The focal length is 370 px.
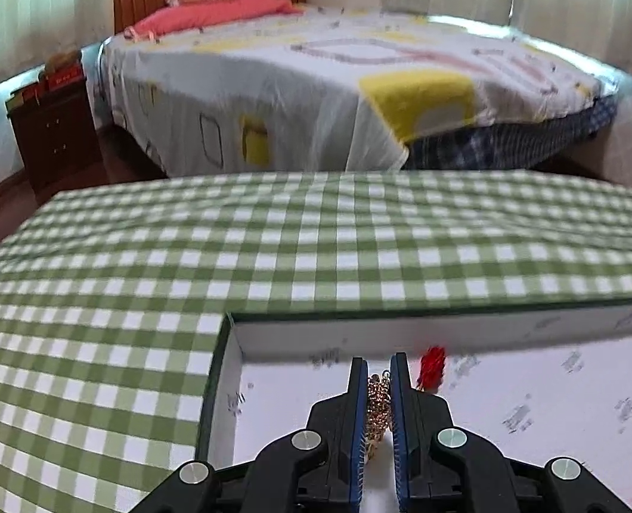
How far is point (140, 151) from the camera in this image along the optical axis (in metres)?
1.730

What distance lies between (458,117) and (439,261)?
0.336 metres

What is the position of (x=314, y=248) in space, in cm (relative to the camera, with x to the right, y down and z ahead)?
(-0.1, -0.6, 27.0)

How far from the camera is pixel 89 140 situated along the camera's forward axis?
1.604 metres

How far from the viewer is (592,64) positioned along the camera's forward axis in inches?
41.78

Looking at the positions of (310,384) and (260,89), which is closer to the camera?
(310,384)

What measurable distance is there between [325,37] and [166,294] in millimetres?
717

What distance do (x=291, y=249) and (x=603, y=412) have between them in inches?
9.31

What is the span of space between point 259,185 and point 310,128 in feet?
0.447

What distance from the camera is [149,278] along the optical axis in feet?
0.824

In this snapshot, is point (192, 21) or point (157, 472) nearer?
point (157, 472)

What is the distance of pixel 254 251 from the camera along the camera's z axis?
0.270 metres

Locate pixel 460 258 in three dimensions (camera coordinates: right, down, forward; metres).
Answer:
(0.101, 0.001, 0.244)

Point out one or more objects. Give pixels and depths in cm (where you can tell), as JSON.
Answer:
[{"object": "white tray", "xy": [280, 350], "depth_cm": 19.1}, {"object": "red tassel charm", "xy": [433, 364], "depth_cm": 17.2}, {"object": "gold chain", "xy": [378, 409]}, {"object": "checked tablecloth", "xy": [77, 356], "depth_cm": 20.0}]

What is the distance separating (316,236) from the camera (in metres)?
0.281

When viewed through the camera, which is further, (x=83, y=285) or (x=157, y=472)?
(x=83, y=285)

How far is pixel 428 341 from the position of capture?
0.606 feet

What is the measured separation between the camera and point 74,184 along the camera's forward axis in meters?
1.537
